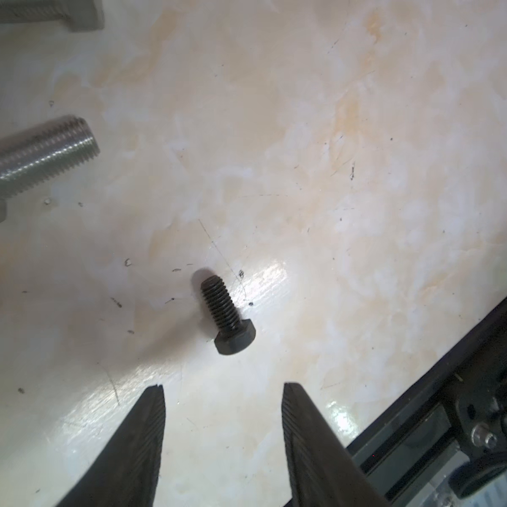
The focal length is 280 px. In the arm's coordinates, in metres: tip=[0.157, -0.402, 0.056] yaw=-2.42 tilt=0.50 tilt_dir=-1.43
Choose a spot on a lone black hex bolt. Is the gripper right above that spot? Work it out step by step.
Lone black hex bolt: at (228, 318)
Where the gripper would land: (191, 350)
Error right in the picture ≈ 0.016 m
Error up in the picture ≈ 0.017 m
Picture right, in the arm's axes = (cos(yaw), sin(yaw)) = (cos(-2.42), sin(-2.42)) = (-0.751, -0.661)
Picture up, in the arm's axes = (-sin(yaw), cos(yaw)) = (0.661, -0.751)
Move = error right × picture right + error up × picture up = 0.016 × (-0.751, -0.661) + 0.017 × (0.661, -0.751) = (-0.001, -0.023) m
New position = tip + move = (0.157, -0.402) + (-0.001, -0.023) = (0.156, -0.425) m
Distance to move = √((-0.001)² + (-0.023)²) = 0.023 m
Lined up (within 0.02 m)? 0.023 ≥ 0.02, so no
